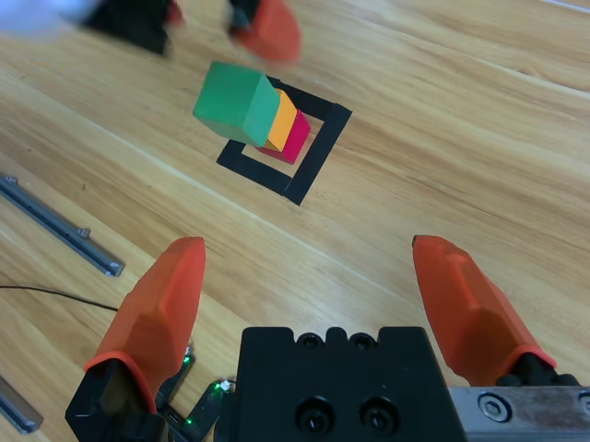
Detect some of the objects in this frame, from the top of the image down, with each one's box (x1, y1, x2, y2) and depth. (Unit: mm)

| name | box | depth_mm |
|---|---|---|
| green cube | [193, 62, 280, 146] | 238 |
| black square frame | [217, 77, 352, 205] | 345 |
| orange cube | [265, 89, 297, 152] | 289 |
| pink cube | [258, 110, 311, 164] | 326 |
| gray metal rail | [0, 176, 124, 277] | 387 |
| gray metal rail | [449, 387, 590, 442] | 71 |

